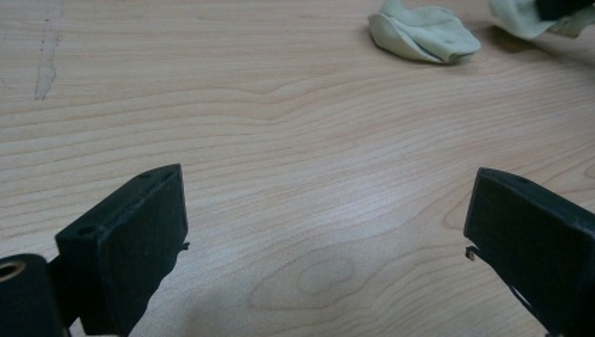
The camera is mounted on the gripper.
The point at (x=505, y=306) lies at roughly 12.3 centimetres from the camera.
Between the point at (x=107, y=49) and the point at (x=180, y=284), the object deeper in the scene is the point at (x=107, y=49).
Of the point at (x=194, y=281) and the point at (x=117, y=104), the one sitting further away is the point at (x=117, y=104).
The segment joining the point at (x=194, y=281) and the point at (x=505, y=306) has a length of 12.4 centimetres.
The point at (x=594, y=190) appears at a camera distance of 17.8 centimetres.
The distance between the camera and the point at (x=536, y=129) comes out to 21.2 centimetres.
